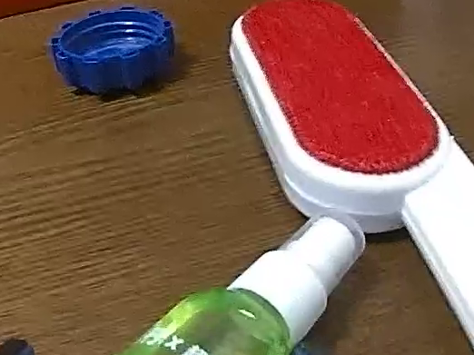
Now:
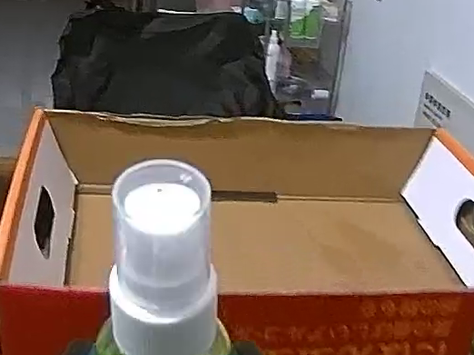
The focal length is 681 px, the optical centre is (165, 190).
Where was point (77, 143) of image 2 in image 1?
out of view
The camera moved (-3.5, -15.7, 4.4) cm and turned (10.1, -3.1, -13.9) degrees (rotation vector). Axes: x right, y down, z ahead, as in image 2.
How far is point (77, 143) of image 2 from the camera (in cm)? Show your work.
Match in image 1: out of view, so can't triangulate
Depth by eye ≈ 52.5 cm
